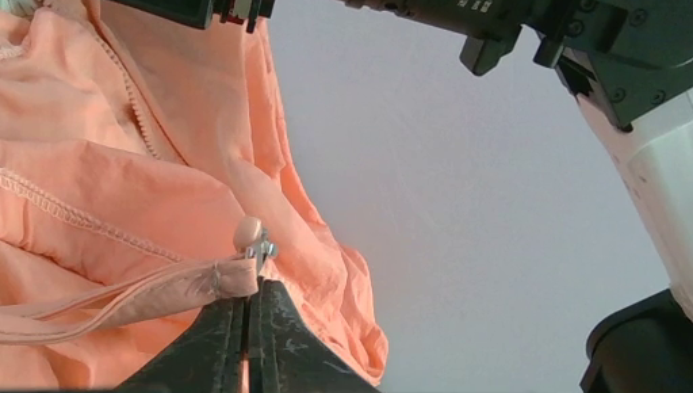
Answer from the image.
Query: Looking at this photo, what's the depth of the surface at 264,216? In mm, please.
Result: Approx. 381 millimeters
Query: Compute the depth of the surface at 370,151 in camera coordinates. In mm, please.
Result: Approx. 726 millimeters
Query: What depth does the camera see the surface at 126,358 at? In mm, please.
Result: Approx. 180 millimeters
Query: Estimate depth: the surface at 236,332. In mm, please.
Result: Approx. 101 millimeters
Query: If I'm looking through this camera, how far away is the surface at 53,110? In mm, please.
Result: Approx. 202 millimeters
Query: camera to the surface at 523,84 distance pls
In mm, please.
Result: Approx. 712 millimeters
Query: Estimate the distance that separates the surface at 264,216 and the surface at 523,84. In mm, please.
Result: Approx. 441 millimeters
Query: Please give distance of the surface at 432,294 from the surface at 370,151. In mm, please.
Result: Approx. 209 millimeters
